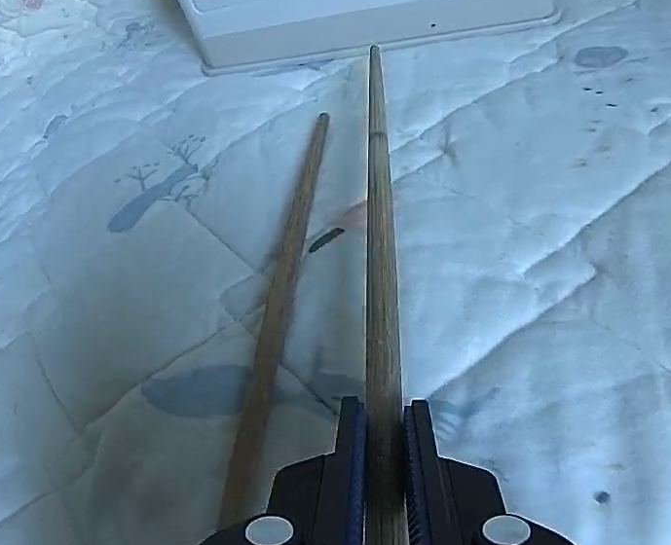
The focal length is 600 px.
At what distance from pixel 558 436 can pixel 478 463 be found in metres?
0.020

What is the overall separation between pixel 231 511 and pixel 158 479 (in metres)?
0.027

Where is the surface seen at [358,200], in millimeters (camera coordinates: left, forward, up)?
(-8, 205, 25)

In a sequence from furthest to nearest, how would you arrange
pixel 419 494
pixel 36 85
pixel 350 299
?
pixel 36 85 > pixel 350 299 > pixel 419 494

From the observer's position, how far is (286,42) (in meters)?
0.287

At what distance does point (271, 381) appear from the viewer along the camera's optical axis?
16.5 cm

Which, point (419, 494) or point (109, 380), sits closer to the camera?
point (419, 494)

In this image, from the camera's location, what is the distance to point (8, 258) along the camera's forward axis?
25.2cm

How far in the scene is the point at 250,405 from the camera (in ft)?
0.527

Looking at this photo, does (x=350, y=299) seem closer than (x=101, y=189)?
Yes

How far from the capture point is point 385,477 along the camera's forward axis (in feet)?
0.363

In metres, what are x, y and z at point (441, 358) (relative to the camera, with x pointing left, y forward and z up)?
(-0.028, 0.154, -0.023)

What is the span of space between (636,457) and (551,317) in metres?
0.046

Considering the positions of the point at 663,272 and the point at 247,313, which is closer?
the point at 663,272

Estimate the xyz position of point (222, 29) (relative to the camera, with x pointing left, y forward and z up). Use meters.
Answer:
(0.060, 0.292, 0.126)

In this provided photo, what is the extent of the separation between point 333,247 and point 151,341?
0.221 feet

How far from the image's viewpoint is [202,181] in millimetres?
242

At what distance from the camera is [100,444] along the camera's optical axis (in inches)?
6.61

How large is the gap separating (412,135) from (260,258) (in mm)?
75

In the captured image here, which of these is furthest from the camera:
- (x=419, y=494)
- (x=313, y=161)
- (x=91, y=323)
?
(x=313, y=161)

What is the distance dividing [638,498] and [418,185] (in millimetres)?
125

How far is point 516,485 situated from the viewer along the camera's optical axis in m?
0.125

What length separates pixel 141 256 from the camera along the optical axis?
22.1cm
